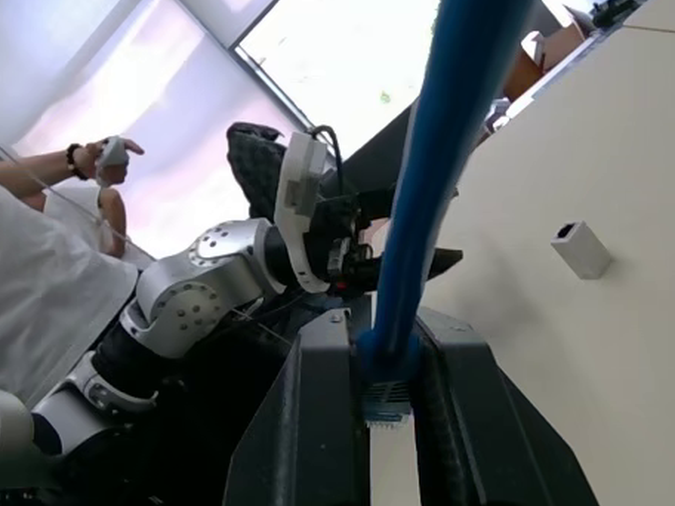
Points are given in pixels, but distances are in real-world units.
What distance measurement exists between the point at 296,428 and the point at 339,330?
2.1 centimetres

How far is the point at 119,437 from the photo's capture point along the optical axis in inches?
18.53

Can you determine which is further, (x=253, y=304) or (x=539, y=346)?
(x=253, y=304)

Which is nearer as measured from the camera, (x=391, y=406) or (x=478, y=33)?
(x=478, y=33)

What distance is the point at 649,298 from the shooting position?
1.082ft

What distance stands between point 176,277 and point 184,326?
1.54 inches

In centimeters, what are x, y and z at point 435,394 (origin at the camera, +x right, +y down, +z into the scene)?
(1.2, 1.8, 7.3)

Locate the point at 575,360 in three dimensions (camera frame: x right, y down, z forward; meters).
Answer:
(0.136, 0.062, 0.334)

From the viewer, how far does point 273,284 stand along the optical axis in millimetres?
460

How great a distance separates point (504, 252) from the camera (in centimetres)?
47.4

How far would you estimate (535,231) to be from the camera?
0.466m

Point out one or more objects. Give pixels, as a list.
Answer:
- blue cable (452, 141)

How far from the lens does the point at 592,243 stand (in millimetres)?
376

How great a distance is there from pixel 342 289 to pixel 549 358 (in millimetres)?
150

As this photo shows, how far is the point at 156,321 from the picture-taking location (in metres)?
0.441

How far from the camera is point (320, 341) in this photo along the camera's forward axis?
0.080 m

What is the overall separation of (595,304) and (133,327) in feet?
1.092
